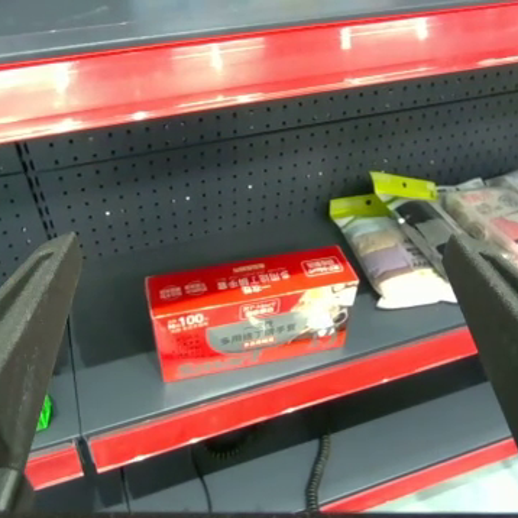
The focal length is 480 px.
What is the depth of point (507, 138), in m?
0.841
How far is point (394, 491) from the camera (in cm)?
89.8
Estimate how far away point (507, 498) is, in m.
0.964
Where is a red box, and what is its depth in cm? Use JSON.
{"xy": [245, 313], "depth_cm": 52.7}
